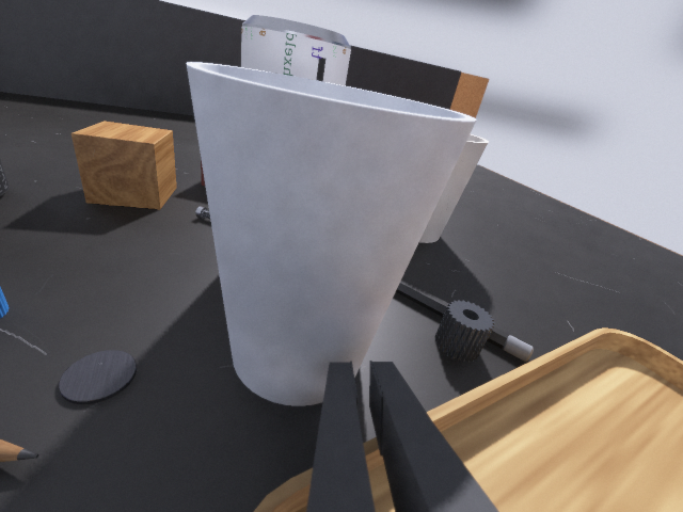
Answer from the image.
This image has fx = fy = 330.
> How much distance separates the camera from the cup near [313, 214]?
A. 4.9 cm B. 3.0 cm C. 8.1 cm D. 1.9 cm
C. 8.1 cm
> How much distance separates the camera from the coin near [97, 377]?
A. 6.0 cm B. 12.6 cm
B. 12.6 cm
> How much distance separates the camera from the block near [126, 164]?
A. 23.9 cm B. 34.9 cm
A. 23.9 cm
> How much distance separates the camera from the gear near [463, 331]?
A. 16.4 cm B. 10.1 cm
A. 16.4 cm
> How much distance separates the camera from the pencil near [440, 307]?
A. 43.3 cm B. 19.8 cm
B. 19.8 cm
